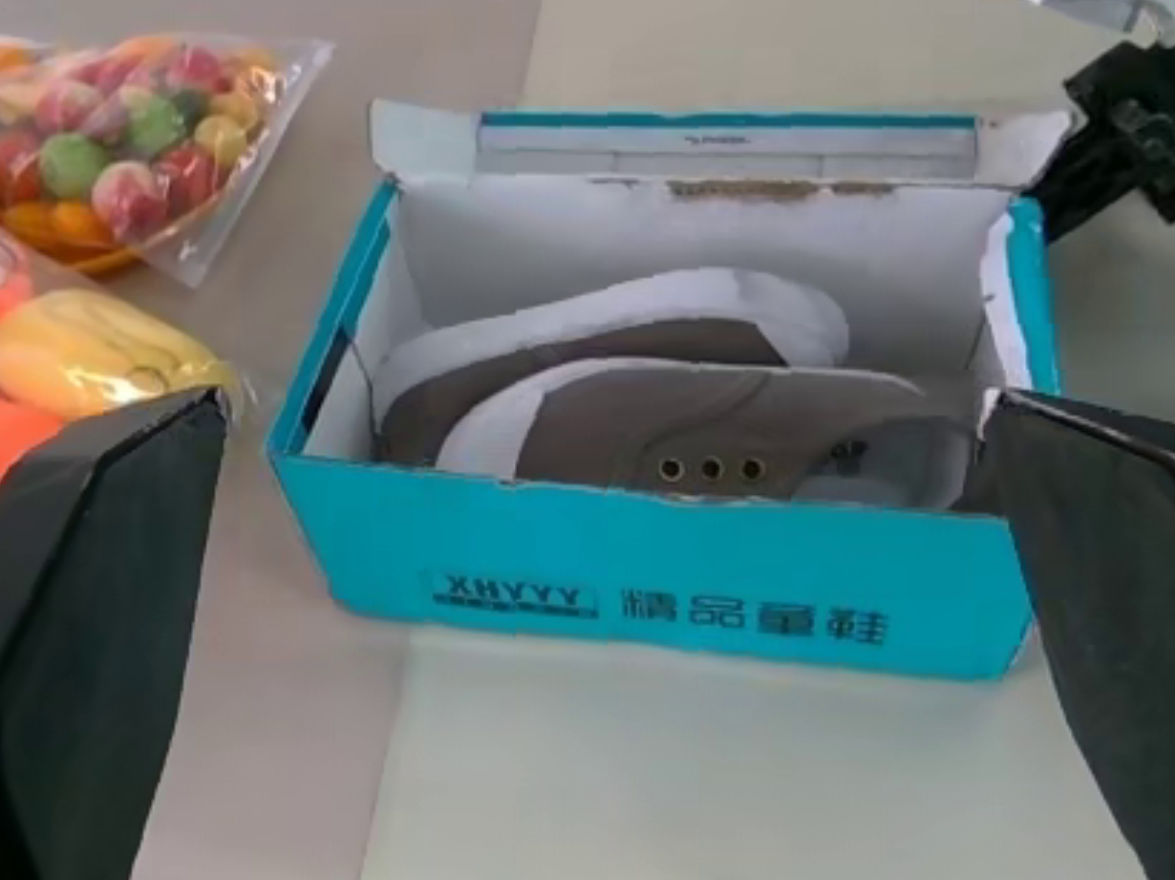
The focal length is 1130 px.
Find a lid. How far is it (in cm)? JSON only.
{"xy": [416, 141], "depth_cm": 39.1}
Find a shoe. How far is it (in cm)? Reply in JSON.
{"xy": [692, 313], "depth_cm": 33.6}
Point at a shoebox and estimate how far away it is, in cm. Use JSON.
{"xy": [500, 213], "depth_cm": 38.6}
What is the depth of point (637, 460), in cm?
34.0
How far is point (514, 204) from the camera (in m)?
0.382
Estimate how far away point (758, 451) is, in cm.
33.2
